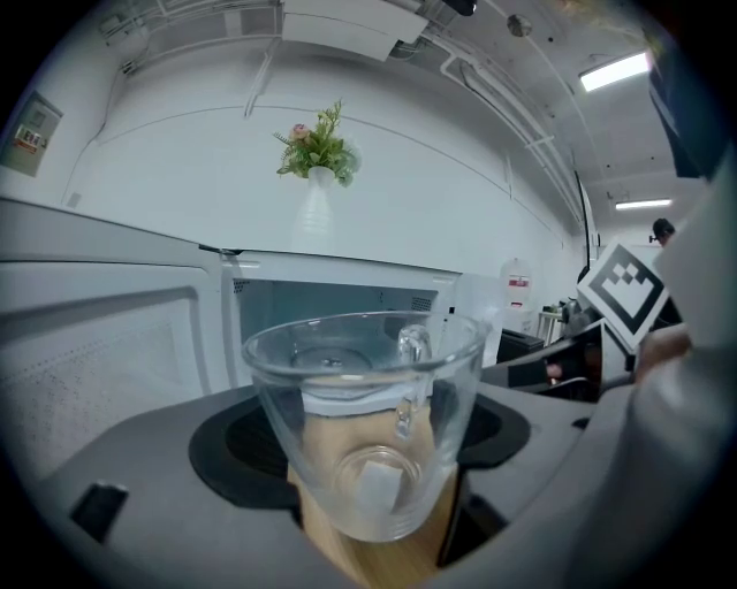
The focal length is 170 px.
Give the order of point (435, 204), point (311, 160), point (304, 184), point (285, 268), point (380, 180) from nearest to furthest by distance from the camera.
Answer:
point (285, 268)
point (311, 160)
point (304, 184)
point (380, 180)
point (435, 204)

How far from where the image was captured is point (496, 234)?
58.59 inches

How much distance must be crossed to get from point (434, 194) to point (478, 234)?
0.57m

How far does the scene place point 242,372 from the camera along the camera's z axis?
198 mm

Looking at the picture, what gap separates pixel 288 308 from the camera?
438 millimetres

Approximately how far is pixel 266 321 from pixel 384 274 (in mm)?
328

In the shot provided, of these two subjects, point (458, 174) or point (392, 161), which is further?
point (458, 174)

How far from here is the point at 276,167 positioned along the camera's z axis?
830 mm

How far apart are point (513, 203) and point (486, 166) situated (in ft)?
1.91

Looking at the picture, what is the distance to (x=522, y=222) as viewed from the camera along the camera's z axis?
5.535ft

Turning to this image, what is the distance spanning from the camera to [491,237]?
1455mm

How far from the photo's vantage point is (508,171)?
1.57 m

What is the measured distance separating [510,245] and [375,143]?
5.693 ft

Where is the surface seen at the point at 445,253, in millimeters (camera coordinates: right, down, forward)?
(600, -318, 1262)

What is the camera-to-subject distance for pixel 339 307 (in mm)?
481

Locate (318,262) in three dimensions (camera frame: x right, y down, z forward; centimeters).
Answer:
(-5.9, -3.8, 20.2)

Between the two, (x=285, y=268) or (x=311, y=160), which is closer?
(x=285, y=268)

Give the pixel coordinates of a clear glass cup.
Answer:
[366,420]
